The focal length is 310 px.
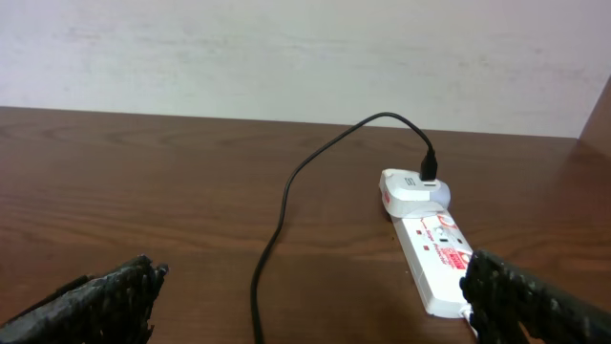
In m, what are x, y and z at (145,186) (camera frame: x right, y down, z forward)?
(-0.212, 0.022, 0.417)

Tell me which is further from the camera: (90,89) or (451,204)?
(90,89)

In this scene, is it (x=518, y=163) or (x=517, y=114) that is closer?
(x=518, y=163)

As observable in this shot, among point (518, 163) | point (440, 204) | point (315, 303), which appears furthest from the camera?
point (518, 163)

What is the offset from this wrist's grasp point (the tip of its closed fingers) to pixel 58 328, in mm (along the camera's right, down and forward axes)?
(-47, -4, -35)

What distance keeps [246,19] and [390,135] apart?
1.087ft

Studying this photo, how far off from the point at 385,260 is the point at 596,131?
1.848 ft

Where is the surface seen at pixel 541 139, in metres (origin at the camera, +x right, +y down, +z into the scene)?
(0.473, -0.060, 0.607)

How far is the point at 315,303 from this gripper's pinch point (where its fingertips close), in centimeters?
20.3

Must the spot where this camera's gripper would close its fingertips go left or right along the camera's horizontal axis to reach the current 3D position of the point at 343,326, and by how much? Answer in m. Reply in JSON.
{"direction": "right", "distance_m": 0.035}

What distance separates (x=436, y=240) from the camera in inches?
12.40

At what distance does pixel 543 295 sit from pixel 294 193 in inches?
14.16

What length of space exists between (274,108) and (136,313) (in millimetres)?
549

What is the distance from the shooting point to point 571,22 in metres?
0.52

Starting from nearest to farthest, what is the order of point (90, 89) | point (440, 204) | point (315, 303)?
point (315, 303) → point (440, 204) → point (90, 89)

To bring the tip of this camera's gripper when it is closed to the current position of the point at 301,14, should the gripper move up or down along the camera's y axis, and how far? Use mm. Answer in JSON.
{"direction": "up", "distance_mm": 297}

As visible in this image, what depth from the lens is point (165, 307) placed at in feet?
0.88

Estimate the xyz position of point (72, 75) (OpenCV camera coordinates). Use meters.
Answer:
(-0.435, -0.178, 0.579)

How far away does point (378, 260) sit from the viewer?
0.33 m

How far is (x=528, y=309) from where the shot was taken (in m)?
0.07

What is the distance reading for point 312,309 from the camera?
0.898 feet

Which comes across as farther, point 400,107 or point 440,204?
point 400,107

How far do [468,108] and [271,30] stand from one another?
402 millimetres

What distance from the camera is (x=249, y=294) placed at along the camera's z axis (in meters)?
0.28

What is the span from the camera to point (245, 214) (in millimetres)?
378

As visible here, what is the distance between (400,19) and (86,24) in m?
0.54

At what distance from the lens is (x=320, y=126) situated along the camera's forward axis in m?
0.61
